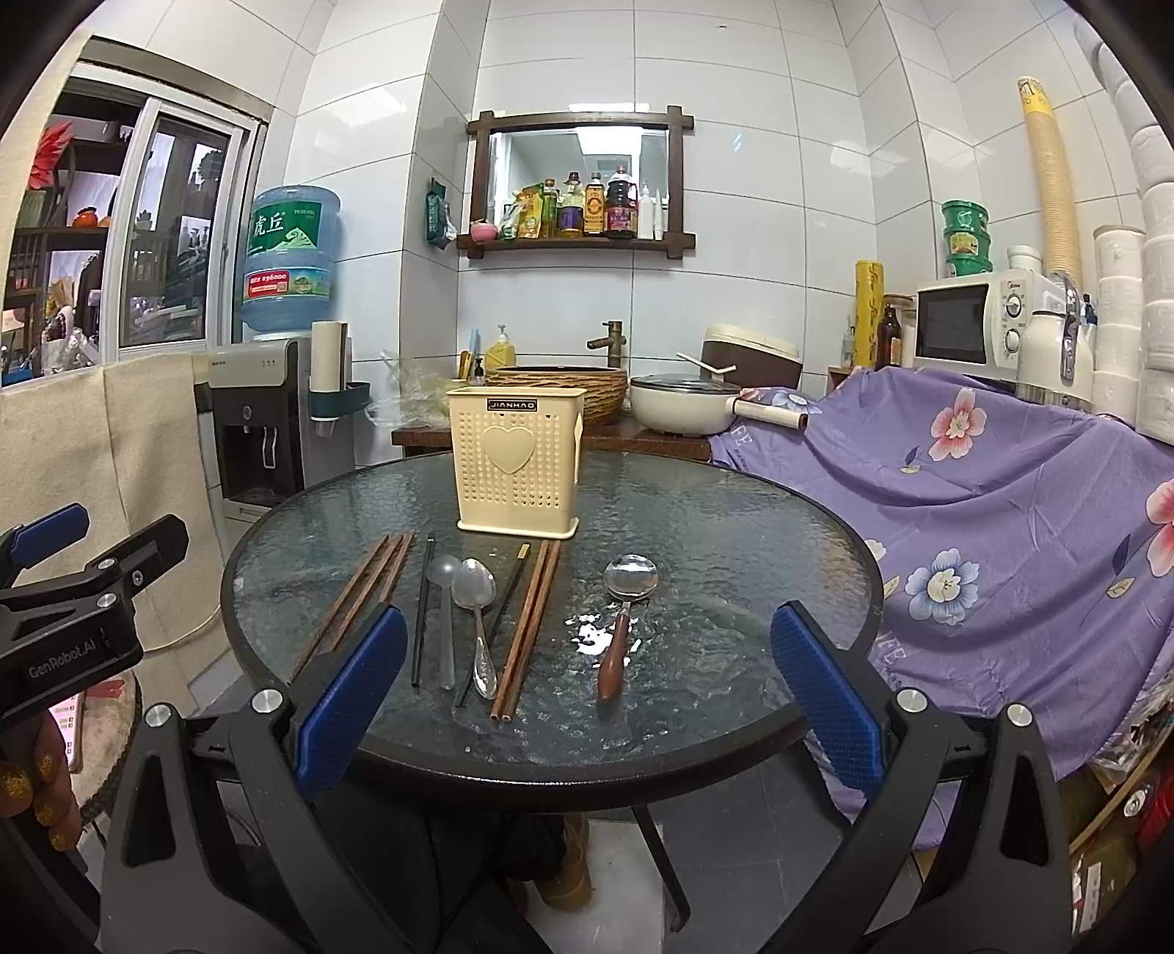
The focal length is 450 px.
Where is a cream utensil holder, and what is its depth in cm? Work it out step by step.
Pixel: (519, 459)
Opposite edges: (513, 534), (517, 386)
Size in pixels = √((517 − 513)² + (534 − 386)²) = 148 px
True size ≈ 16.1 cm
Depth = focal length × true size ÷ size in pixels = 450 × 16.1 ÷ 148 = 49.0 cm
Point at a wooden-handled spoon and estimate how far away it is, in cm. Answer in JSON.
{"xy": [627, 594], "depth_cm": 36.6}
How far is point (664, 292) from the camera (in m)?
1.371
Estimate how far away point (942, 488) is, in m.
0.639
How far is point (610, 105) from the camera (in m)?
1.193
